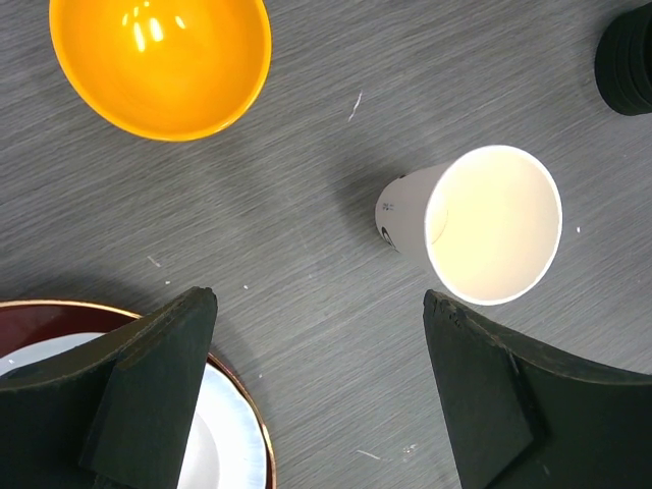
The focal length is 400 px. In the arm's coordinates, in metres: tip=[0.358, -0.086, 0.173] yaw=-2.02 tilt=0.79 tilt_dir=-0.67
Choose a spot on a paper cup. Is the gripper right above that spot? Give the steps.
Paper cup: at (476, 219)
Where the gripper would land: (273, 247)
Gap right in the picture ~ 0.137 m
Gap up in the picture ~ 0.023 m
Picture right, in the arm's axes = (cos(yaw), sin(yaw)) = (cos(-2.02), sin(-2.02)) = (-0.434, -0.901)
Picture up, in the arm's axes = (-sin(yaw), cos(yaw)) = (0.901, -0.434)
Move = gap right * picture right + gap up * picture up = 0.137 * (-0.434, -0.901) + 0.023 * (0.901, -0.434) = (-0.039, -0.133) m
Goal = tip + move = (0.358, -0.086) + (-0.039, -0.133) = (0.319, -0.219) m
Distance to move = sqrt((-0.039)**2 + (-0.133)**2) = 0.139 m
Lined up (within 0.02 m)? 0.139 >= 0.02, so no
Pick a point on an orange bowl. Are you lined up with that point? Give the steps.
Orange bowl: at (170, 70)
Where the gripper would land: (273, 247)
Gap right in the picture ~ -0.068 m
Gap up in the picture ~ 0.117 m
Picture right, in the arm's axes = (cos(yaw), sin(yaw)) = (cos(-2.02), sin(-2.02)) = (-0.434, -0.901)
Picture up, in the arm's axes = (-sin(yaw), cos(yaw)) = (0.901, -0.434)
Move = gap right * picture right + gap up * picture up = -0.068 * (-0.434, -0.901) + 0.117 * (0.901, -0.434) = (0.135, 0.010) m
Goal = tip + move = (0.358, -0.086) + (0.135, 0.010) = (0.493, -0.076) m
Distance to move = sqrt(0.135**2 + 0.010**2) = 0.135 m
Lined up (within 0.02 m)? 0.135 >= 0.02, so no
